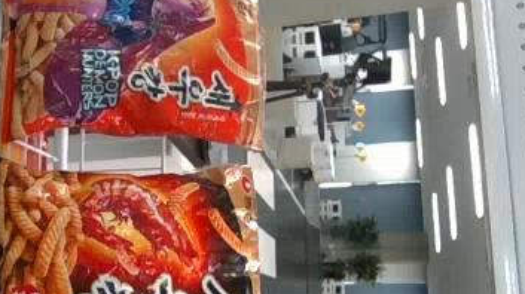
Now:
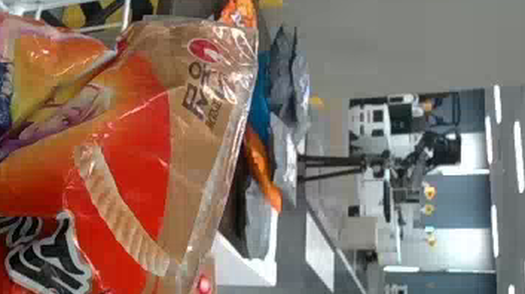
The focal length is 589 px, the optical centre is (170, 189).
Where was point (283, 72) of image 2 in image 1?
hidden
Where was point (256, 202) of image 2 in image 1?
hidden
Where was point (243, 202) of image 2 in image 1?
hidden
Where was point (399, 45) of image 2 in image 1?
out of view
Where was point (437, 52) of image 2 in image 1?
out of view
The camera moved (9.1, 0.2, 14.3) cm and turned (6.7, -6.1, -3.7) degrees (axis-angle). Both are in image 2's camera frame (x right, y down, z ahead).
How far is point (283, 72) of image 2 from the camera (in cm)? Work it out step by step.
Same point in image 1: hidden, so can't triangulate
Estimated depth ≈ 154.2 cm
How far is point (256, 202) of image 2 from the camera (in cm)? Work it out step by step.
Same point in image 1: hidden, so can't triangulate
Estimated depth ≈ 152.6 cm
